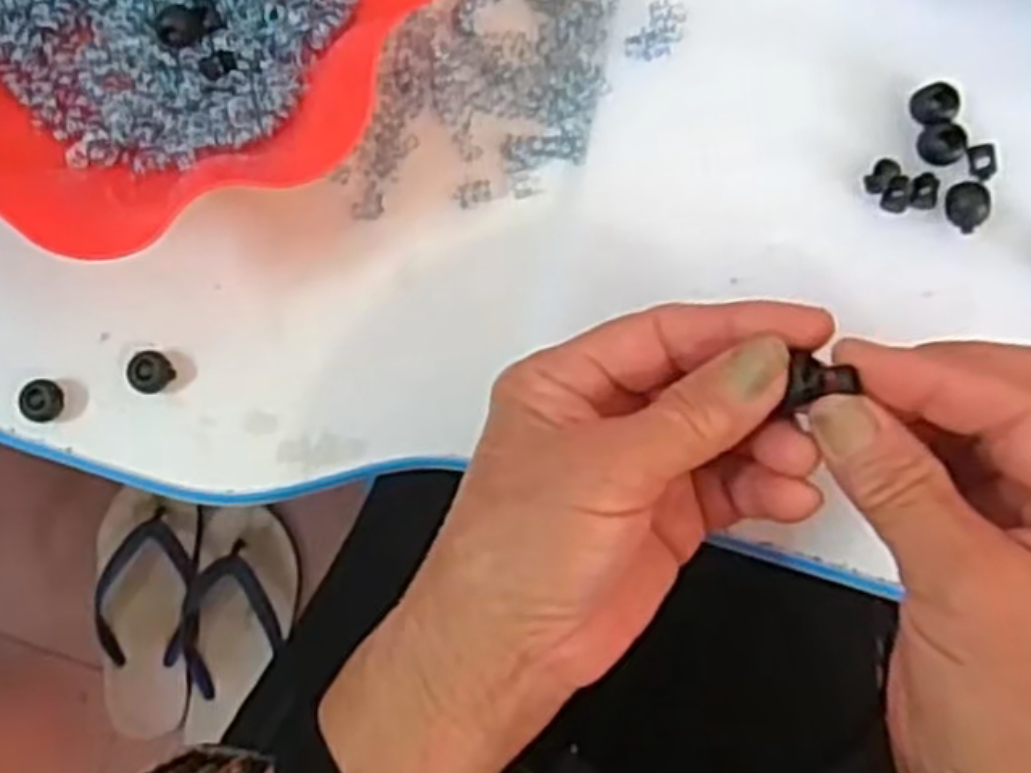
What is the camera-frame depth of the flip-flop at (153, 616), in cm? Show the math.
Edges: (151, 494), (135, 739)
Actual span parallel to the image plane ~ 23.1 cm
Span in the image = sqrt((151 - 135)**2 + (739 - 494)**2) = 246 px
Focal length ~ 1050 px
Distance = focal length * actual span / span in the image = 1050 * 23.1 / 246 = 98.6 cm
